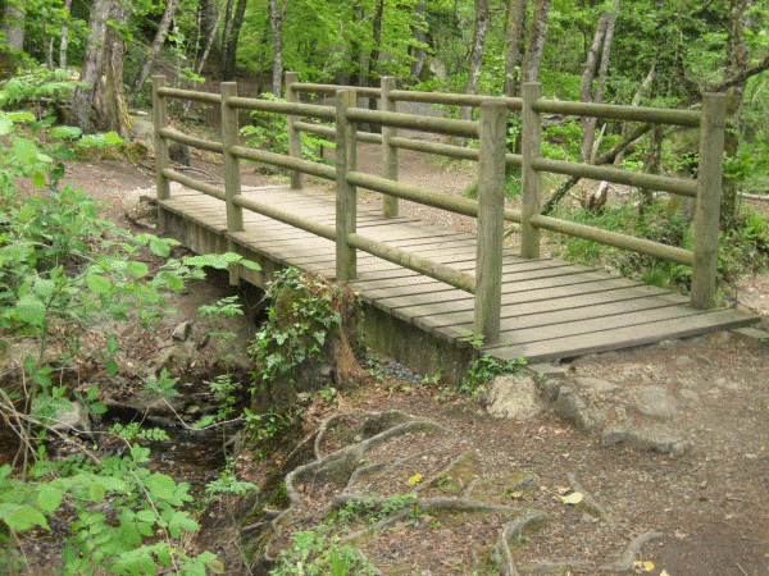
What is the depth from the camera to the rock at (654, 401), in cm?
419.9
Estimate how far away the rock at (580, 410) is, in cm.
415.2
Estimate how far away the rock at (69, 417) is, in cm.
641.8
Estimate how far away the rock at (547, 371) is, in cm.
439.5
